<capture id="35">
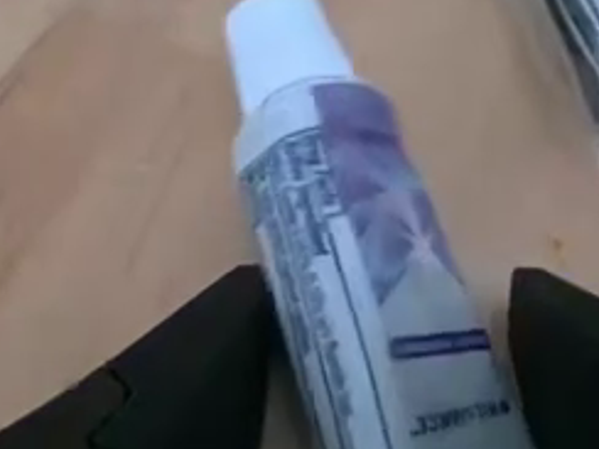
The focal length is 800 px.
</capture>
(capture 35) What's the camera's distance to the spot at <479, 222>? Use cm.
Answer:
11.6 centimetres
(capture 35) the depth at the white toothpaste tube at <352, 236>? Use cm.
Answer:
9.6 centimetres
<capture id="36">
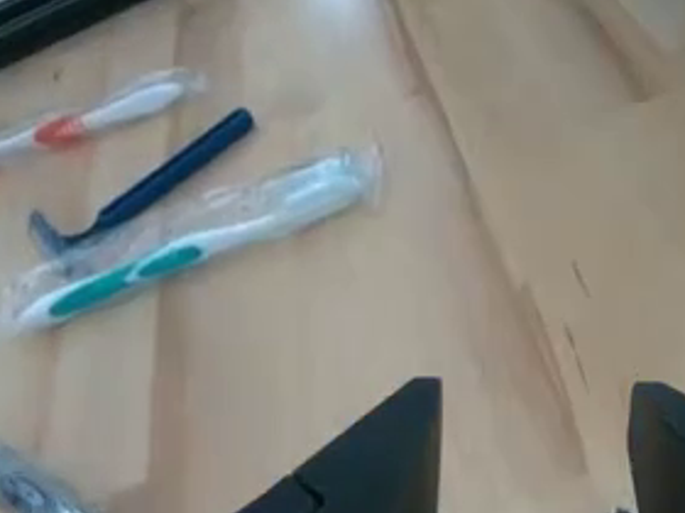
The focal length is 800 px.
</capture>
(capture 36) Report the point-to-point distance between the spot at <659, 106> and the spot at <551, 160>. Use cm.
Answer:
4.6 centimetres
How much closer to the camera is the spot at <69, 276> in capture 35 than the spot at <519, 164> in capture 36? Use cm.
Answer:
19.0 centimetres
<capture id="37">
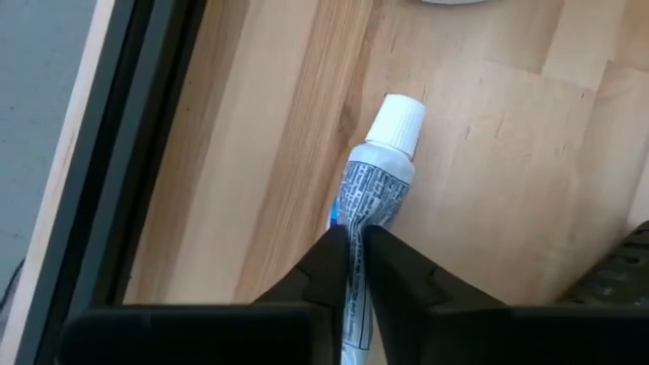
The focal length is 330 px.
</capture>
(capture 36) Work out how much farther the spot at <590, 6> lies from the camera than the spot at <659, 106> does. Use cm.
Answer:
6.3 centimetres
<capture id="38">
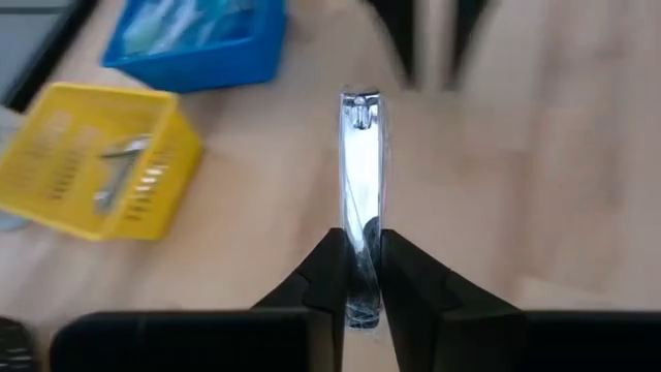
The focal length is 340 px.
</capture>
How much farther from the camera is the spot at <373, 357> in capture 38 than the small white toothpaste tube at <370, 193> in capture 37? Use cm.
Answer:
9.3 centimetres
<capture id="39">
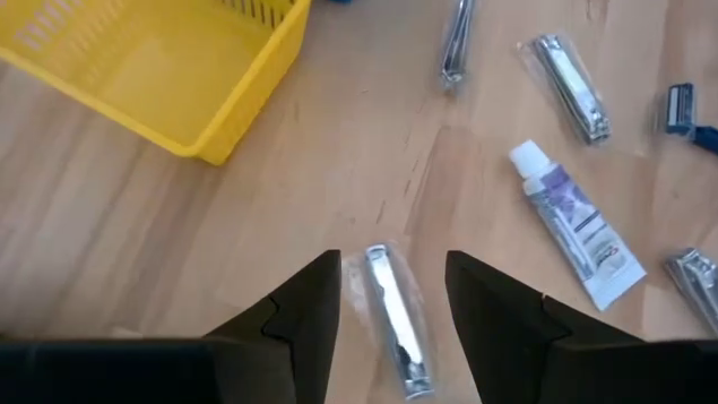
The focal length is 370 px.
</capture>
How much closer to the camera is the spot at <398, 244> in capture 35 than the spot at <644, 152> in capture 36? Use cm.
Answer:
18.0 centimetres
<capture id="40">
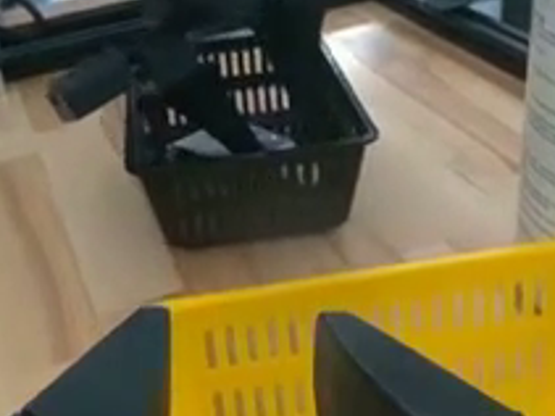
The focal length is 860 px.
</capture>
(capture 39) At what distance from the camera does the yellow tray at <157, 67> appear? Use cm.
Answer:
21.9 centimetres
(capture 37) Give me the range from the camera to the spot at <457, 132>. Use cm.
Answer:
12.4 centimetres
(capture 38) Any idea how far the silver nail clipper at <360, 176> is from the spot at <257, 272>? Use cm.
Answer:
16.3 centimetres
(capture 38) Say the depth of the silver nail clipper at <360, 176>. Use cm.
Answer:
9.7 centimetres
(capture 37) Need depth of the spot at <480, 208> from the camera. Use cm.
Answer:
12.4 centimetres
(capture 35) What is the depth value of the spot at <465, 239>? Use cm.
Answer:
11.5 centimetres
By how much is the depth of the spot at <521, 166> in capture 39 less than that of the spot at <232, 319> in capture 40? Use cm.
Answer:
7.4 centimetres
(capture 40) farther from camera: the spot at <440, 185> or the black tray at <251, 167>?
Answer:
the spot at <440, 185>
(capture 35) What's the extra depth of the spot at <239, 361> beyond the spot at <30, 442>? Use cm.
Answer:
2.4 centimetres
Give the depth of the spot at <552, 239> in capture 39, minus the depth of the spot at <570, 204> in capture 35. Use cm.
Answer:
9.6 centimetres
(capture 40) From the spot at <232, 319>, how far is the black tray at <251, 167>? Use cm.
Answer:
11.7 centimetres
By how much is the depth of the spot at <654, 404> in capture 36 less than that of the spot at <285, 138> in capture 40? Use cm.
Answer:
36.9 centimetres
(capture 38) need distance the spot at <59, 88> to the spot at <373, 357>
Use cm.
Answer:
33.9 centimetres
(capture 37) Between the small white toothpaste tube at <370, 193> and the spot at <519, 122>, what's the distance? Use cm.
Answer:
6.9 centimetres
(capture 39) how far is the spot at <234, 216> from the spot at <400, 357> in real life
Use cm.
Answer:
11.6 centimetres
